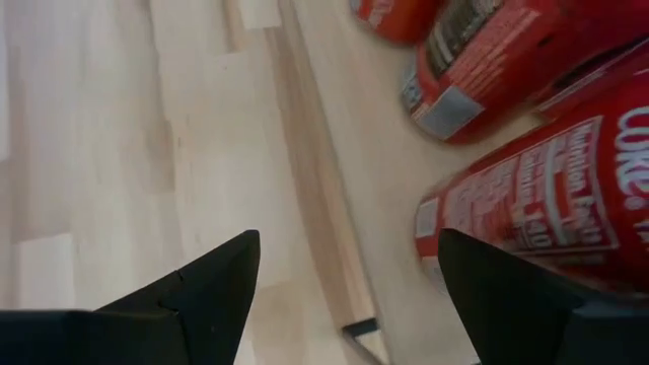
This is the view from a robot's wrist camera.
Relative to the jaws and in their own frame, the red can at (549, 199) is 50 mm to the right, 21 mm up and 14 mm back.
